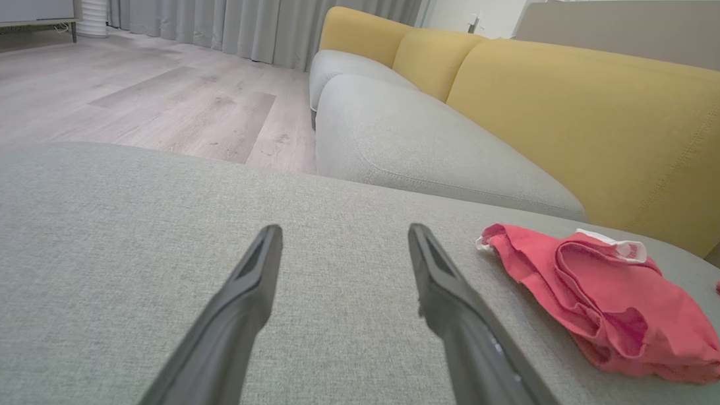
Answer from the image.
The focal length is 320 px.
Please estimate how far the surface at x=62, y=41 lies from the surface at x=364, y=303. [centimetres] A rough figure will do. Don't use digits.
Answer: Three hundred centimetres
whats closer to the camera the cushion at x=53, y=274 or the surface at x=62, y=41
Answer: The cushion at x=53, y=274
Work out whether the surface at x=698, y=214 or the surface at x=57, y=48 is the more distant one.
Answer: The surface at x=57, y=48
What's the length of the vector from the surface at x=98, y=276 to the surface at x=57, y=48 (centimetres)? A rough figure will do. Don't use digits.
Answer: Two hundred sixty-six centimetres
